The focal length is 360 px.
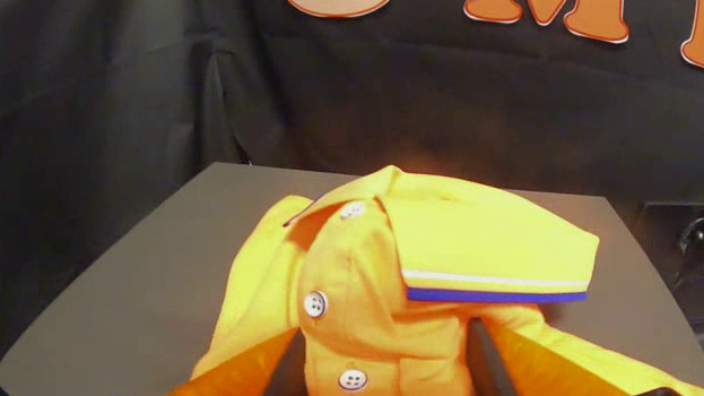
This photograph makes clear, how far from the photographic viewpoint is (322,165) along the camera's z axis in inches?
37.91

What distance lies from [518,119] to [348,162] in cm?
43.7

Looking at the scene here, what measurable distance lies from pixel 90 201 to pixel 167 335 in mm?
592

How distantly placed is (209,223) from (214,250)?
4.6cm

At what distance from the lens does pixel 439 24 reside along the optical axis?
668 millimetres

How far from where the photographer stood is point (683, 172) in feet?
2.15

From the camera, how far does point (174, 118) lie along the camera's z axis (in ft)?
2.54

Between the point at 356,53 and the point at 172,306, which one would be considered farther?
the point at 356,53

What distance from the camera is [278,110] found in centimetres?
91.5

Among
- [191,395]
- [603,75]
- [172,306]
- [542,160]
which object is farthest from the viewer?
[542,160]

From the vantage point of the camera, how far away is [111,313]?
22.1cm

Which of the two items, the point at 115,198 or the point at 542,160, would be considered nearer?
the point at 115,198

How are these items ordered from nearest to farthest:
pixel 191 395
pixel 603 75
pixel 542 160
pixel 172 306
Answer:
1. pixel 191 395
2. pixel 172 306
3. pixel 603 75
4. pixel 542 160

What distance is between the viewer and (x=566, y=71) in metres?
0.64

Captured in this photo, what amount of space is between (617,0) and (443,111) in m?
0.52

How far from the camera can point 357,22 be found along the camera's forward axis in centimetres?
71.7

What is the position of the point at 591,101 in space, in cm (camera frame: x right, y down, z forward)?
(53.1, -24.5, 65.8)

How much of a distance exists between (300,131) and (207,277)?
712 mm

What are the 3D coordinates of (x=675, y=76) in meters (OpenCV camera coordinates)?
(0.749, -0.321, 0.545)

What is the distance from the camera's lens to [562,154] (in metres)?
0.75

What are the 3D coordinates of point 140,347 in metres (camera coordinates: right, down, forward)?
(-0.147, 0.117, 0.195)

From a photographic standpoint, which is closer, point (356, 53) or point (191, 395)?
point (191, 395)

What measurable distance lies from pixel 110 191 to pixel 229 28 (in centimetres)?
52.7
